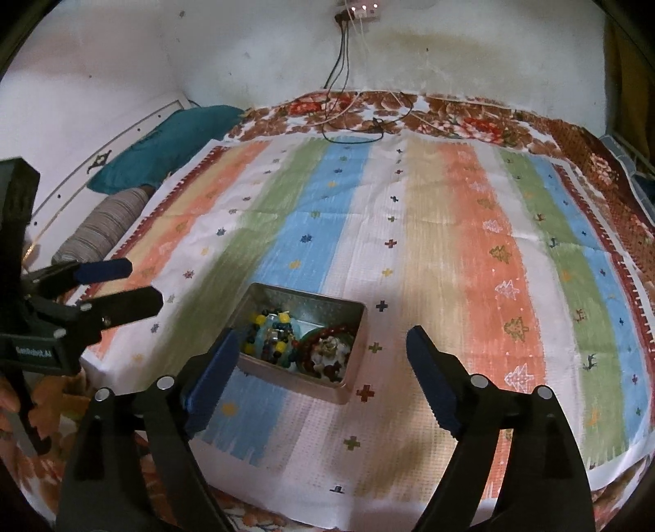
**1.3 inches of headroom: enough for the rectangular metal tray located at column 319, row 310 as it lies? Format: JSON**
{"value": false}

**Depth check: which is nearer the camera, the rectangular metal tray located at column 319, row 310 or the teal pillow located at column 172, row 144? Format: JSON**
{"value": "rectangular metal tray"}

